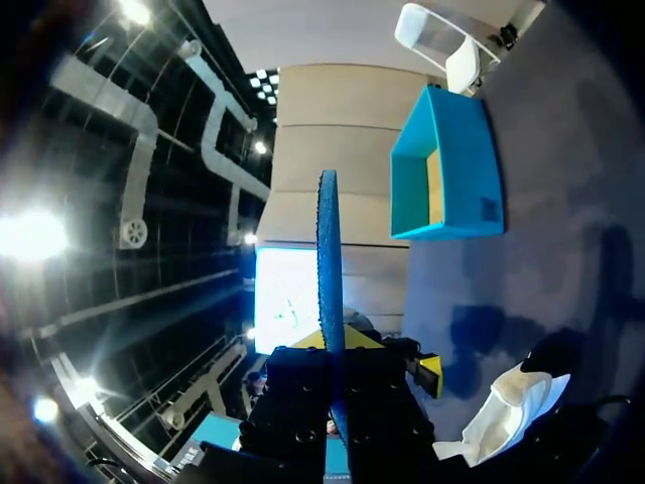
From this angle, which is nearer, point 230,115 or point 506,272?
point 506,272

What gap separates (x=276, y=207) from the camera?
2.155 metres

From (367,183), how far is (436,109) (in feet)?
6.513

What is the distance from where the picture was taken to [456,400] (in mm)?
360

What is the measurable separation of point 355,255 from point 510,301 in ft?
5.450

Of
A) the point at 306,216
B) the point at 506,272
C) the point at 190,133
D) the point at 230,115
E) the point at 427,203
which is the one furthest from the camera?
the point at 230,115

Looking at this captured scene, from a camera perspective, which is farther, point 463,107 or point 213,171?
point 213,171

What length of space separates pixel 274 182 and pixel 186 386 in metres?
4.628

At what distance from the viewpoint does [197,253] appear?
13.218 ft

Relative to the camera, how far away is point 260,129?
15.983ft

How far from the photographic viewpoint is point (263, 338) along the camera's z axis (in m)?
1.794

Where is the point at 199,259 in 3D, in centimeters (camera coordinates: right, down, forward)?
(-313.8, 26.4, 410.4)

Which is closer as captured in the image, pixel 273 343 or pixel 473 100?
pixel 473 100

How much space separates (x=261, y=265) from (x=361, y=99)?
209.3cm

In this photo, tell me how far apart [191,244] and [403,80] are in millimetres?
4837

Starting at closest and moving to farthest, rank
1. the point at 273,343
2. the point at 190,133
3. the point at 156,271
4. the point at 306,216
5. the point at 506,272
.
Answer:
the point at 506,272
the point at 273,343
the point at 306,216
the point at 156,271
the point at 190,133

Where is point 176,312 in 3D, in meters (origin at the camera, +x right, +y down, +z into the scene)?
(-3.336, 1.335, 3.357)

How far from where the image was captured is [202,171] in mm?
3868

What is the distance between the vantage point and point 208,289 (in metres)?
4.324

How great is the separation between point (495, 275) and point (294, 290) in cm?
170.1

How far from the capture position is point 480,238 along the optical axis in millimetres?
385

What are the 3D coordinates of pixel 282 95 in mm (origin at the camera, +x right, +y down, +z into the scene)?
(-636, -1795, 1966)

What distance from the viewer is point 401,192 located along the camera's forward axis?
666mm
